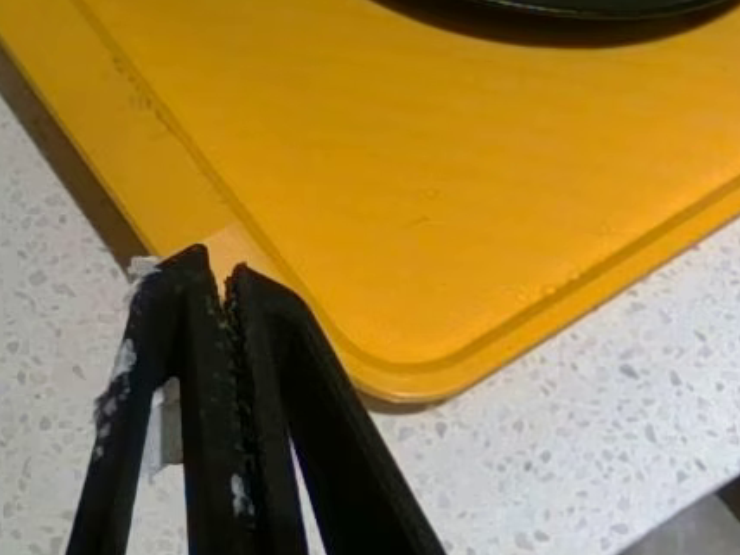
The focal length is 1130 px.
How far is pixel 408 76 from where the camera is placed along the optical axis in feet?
1.269

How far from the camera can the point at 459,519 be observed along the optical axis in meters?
0.318

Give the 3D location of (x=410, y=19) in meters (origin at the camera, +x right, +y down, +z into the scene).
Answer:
(0.011, -0.087, 0.399)

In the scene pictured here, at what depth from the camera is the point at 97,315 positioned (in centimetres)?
32.7

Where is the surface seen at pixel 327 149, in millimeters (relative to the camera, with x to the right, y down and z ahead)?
(-15, -41, 369)

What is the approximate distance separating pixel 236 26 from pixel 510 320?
13.6cm

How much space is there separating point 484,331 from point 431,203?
0.150 ft

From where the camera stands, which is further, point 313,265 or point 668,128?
point 668,128

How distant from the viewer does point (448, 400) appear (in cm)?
33.4

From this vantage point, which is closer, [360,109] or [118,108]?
[118,108]

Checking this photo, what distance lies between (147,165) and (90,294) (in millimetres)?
42

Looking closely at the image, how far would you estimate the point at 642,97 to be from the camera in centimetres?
39.5

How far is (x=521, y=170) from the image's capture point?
14.78 inches

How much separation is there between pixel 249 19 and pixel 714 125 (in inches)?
6.01

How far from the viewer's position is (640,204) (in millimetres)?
375

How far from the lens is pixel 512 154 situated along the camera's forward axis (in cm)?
37.8

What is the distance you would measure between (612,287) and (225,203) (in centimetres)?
11.5

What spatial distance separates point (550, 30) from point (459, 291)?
0.348 ft

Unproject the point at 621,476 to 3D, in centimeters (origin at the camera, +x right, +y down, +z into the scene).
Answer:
(6.7, 5.6, 33.4)

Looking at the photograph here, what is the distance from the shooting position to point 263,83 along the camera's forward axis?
0.377 m
